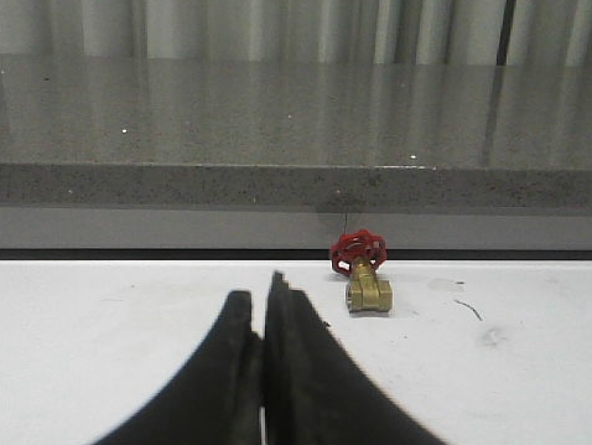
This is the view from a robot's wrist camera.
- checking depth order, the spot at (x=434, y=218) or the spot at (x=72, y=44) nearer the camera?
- The spot at (x=434, y=218)
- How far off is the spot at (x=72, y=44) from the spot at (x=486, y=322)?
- 92.8 cm
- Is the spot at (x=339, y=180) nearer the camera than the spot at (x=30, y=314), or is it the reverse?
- The spot at (x=30, y=314)
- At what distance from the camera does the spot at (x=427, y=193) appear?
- 57.4 cm
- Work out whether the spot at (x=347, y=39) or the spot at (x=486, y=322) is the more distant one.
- The spot at (x=347, y=39)
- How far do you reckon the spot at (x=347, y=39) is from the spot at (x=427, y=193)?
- 67.1 cm
